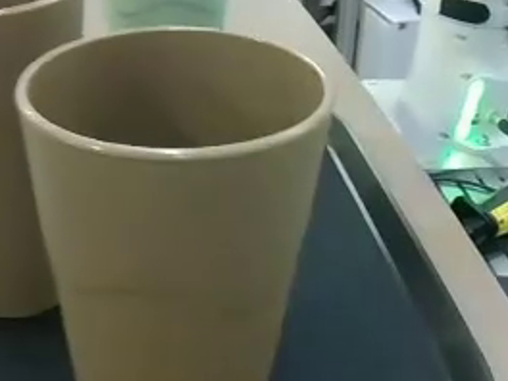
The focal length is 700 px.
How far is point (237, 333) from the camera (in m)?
0.19
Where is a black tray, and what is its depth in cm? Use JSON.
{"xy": [378, 351], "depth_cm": 31.5}
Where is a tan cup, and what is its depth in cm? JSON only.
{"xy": [126, 176], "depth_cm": 15.7}
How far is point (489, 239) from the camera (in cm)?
59.3
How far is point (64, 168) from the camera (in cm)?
16.5
